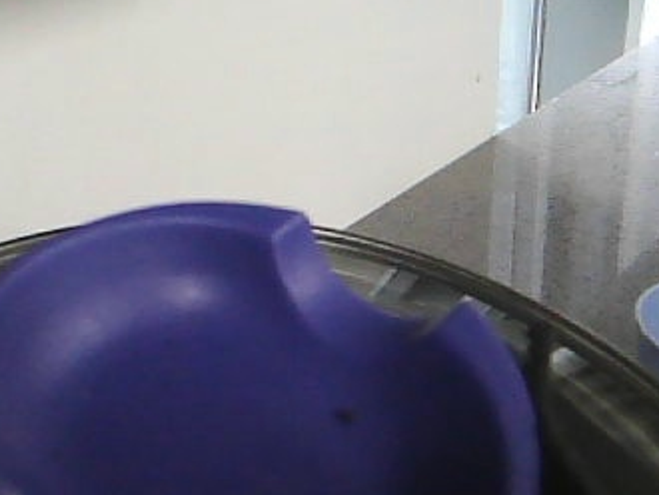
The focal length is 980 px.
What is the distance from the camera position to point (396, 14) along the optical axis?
744mm

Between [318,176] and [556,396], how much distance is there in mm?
631

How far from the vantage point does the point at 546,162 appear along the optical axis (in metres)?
0.870

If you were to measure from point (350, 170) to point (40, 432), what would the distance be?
664mm

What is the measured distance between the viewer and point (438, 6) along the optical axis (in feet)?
2.582

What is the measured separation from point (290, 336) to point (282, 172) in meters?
0.580

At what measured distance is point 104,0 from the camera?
0.518 meters

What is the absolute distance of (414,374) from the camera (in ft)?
0.375

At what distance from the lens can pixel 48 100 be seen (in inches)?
20.11

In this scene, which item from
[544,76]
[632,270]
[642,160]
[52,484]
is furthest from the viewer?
[544,76]

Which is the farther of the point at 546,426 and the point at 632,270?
the point at 632,270

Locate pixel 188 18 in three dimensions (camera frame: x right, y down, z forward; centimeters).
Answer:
(-8.4, -13.6, 57.4)

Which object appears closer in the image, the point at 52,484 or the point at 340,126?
the point at 52,484

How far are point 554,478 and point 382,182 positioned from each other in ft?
2.317

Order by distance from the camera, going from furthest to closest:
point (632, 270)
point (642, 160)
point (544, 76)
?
point (544, 76)
point (642, 160)
point (632, 270)

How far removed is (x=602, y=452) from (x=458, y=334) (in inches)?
0.91

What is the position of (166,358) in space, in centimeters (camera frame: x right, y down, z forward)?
(-1.9, 1.3, 11.6)

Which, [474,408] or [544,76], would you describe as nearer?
[474,408]

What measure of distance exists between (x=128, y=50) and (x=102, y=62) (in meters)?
0.020

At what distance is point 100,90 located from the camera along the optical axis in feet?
1.763

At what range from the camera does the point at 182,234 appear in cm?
12.4

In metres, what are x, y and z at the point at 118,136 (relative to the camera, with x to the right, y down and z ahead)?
(-0.121, -0.063, 0.558)

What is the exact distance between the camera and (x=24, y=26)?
19.02 inches
